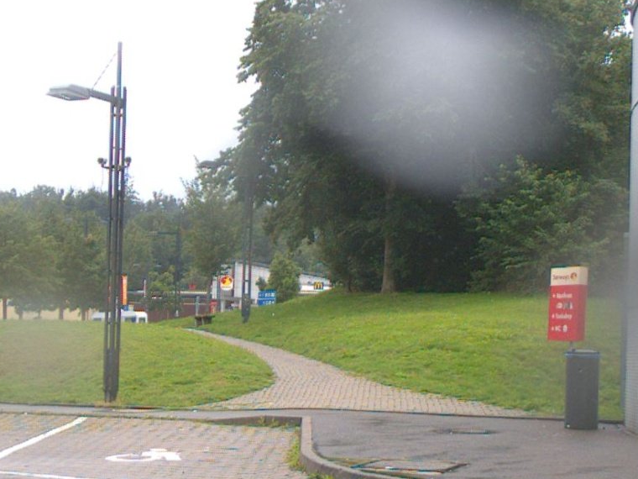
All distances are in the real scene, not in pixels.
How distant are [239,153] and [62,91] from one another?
22817mm

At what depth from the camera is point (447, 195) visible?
49.5 metres

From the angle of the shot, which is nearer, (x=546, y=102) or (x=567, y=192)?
(x=567, y=192)

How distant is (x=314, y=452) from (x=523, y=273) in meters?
27.6

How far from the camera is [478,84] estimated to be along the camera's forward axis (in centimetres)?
4199

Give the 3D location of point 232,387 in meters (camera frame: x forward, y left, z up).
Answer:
(23.90, 1.53, -2.50)

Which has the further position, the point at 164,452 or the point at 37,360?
the point at 37,360

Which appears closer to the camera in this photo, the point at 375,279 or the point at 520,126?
the point at 520,126

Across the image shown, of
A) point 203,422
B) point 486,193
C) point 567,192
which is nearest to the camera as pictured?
point 203,422

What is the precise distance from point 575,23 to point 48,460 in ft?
103

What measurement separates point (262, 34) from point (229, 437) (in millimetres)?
28033

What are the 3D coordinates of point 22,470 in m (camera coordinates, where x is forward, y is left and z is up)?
(14.07, 3.13, -2.32)

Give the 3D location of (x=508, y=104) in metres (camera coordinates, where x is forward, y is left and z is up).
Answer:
(52.11, -7.11, 4.82)

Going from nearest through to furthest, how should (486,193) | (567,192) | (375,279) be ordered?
(567,192) → (486,193) → (375,279)

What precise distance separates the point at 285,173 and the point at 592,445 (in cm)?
3384

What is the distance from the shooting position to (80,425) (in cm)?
1920

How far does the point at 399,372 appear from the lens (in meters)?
26.1

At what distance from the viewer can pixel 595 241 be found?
129ft

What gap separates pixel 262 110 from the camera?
45.0 m

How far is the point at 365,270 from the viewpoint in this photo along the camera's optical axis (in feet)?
166

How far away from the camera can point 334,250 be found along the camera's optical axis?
54.4 meters

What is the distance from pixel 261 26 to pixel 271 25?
2.66 m

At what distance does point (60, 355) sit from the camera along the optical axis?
27.4m
